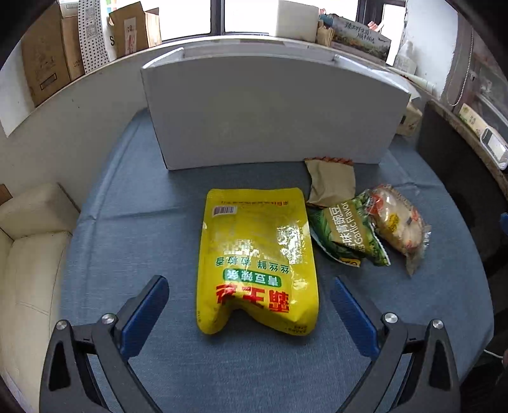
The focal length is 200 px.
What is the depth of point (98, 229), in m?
0.156
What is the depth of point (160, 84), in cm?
12.1
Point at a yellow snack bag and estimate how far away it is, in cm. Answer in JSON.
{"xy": [256, 258], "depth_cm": 12.9}
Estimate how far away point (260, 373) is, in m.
0.100
